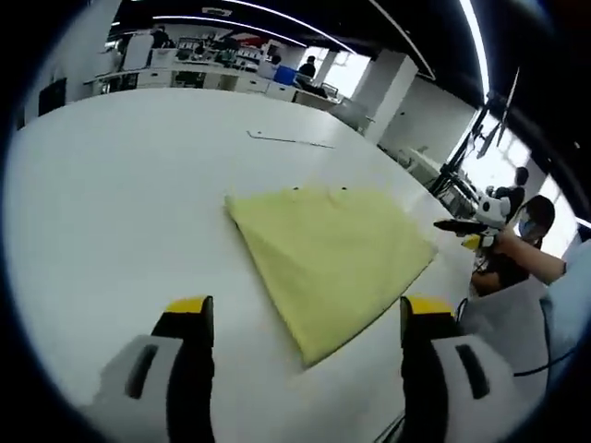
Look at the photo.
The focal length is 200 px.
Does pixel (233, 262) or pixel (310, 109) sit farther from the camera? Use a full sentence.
Checking pixel (233, 262) against pixel (310, 109), the farther from the camera turns out to be pixel (310, 109).
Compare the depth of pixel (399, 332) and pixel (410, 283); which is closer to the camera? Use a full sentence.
The nearer to the camera, of pixel (399, 332) and pixel (410, 283), is pixel (399, 332).
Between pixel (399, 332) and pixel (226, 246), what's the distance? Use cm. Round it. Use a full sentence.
Measured point to point, pixel (399, 332) and pixel (226, 246) are 23 cm apart.
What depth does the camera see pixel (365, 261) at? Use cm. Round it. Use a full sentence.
Pixel (365, 261) sits 26 cm from the camera.
